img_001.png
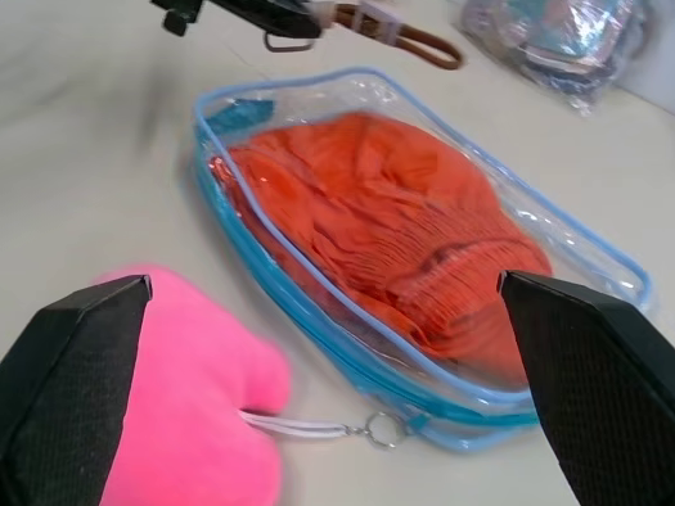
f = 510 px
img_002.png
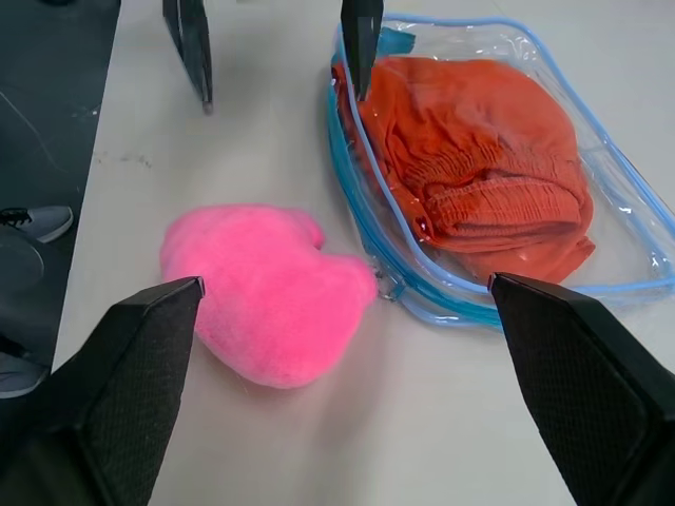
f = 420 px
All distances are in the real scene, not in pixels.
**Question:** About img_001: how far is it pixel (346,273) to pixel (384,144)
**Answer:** 11.8cm

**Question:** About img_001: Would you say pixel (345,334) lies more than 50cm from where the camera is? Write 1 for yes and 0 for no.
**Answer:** 0

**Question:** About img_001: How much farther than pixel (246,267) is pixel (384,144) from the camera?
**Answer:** 5.9cm

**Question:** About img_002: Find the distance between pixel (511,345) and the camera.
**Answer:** 9.3cm

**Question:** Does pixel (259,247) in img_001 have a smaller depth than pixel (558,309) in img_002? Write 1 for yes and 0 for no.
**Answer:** 0

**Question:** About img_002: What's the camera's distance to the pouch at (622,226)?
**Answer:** 26.9cm

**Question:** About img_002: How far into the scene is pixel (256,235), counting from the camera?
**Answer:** 17.7cm

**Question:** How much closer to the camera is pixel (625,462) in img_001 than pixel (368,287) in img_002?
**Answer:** 12.6cm

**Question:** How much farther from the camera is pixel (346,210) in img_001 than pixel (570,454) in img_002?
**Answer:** 21.4cm

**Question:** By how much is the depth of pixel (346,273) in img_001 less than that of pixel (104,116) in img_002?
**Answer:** 4.0cm

